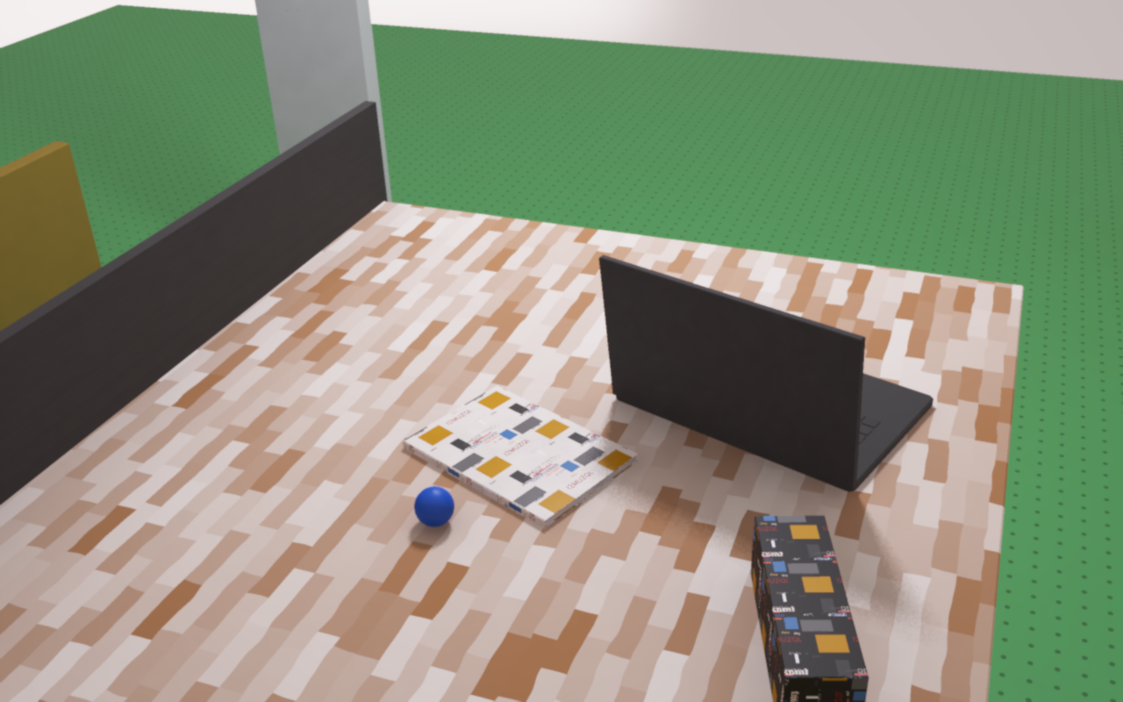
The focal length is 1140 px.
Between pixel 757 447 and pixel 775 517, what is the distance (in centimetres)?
20.7

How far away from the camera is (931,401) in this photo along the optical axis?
137.8 centimetres

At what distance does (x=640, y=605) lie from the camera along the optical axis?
3.637 feet

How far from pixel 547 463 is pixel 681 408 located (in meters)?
0.178

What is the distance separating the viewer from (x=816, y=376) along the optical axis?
46.72 inches

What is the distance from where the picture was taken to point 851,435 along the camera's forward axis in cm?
120.0

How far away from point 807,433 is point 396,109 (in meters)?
3.811

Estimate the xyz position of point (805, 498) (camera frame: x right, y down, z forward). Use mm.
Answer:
(265, 160, 1242)

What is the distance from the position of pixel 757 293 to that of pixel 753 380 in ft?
1.391

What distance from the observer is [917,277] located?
167.7cm

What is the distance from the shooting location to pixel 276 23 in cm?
280.3

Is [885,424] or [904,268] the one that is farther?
[904,268]

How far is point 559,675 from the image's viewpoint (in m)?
1.035

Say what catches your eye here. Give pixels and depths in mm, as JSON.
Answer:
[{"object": "ball", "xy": [433, 506], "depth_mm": 1195}, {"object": "book", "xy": [521, 454], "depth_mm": 1310}]

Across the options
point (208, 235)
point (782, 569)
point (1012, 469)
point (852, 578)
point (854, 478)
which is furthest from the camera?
point (1012, 469)

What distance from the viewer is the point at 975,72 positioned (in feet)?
16.224

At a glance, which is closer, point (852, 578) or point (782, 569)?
point (782, 569)

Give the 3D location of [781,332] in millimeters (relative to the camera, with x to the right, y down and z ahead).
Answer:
(227, -20, 1185)
